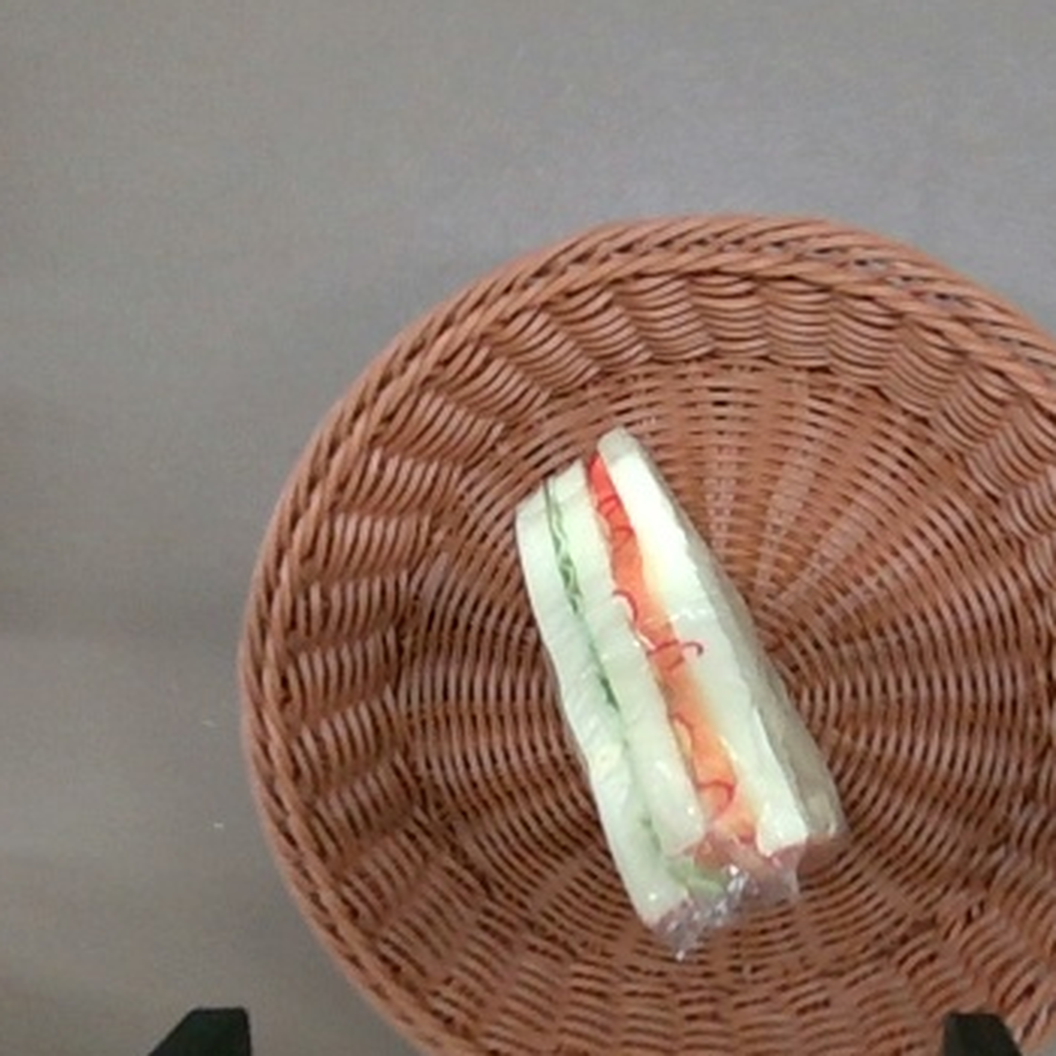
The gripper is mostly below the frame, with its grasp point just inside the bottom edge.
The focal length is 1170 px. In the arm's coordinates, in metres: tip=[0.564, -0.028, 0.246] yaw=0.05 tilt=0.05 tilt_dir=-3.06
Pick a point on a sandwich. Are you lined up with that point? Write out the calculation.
Sandwich: pixel (662, 710)
Spot straight below the gripper: (669, 778)
Offset right in the picture ≈ -0.002 m
Offset up in the picture ≈ 0.014 m
Picture right, in the arm's axes = (cos(yaw), sin(yaw)) = (cos(0.05), sin(0.05)) = (0.999, 0.050)
Picture up, in the arm's axes = (-sin(yaw), cos(yaw)) = (-0.050, 0.999)
Move = offset right · picture right + offset up · picture up = -0.002 · (0.999, 0.050) + 0.014 · (-0.050, 0.999) = (-0.003, 0.014) m
New position = tip + move = (0.564, -0.028) + (-0.003, 0.014) = (0.561, -0.014) m
Length of the move = √((-0.003)² + 0.014²) = 0.014 m
Lined up (within 0.02 m)? 0.014 < 0.02, so yes
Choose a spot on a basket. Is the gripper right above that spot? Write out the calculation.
Basket: pixel (1015, 517)
Spot straight below the gripper: (669, 778)
Offset right in the picture ≈ 0.106 m
Offset up in the picture ≈ 0.059 m
Picture right, in the arm's axes = (cos(yaw), sin(yaw)) = (cos(0.05), sin(0.05)) = (0.999, 0.050)
Picture up, in the arm's axes = (-sin(yaw), cos(yaw)) = (-0.050, 0.999)
Move = offset right · picture right + offset up · picture up = 0.106 · (0.999, 0.050) + 0.059 · (-0.050, 0.999) = (0.103, 0.064) m
New position = tip + move = (0.564, -0.028) + (0.103, 0.064) = (0.667, 0.036) m
Length of the move = √(0.103² + 0.064²) = 0.121 m
Lined up (within 0.02 m)? 0.121 ≥ 0.02, so no
